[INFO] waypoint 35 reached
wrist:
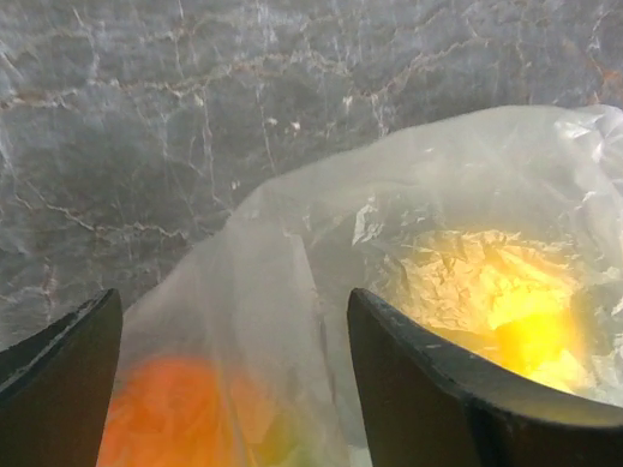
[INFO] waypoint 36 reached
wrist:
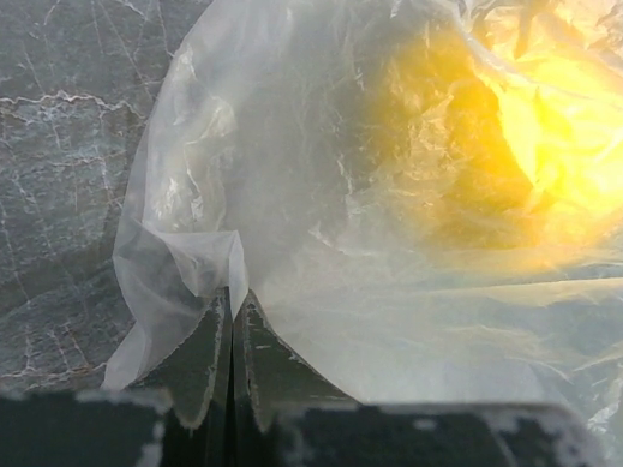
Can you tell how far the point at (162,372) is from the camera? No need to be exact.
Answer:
9 cm.
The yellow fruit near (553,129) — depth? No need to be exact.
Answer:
20 cm.
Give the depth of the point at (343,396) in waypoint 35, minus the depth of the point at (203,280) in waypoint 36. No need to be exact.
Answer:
5 cm.
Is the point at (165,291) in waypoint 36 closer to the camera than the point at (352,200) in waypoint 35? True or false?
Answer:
True.
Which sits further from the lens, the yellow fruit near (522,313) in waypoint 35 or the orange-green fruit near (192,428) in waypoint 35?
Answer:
The yellow fruit.
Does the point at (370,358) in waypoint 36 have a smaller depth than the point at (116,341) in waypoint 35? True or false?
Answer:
False.
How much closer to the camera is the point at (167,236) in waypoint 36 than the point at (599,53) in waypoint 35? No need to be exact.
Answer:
16 cm.
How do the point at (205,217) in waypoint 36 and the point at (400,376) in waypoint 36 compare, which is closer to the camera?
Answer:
The point at (205,217) in waypoint 36.
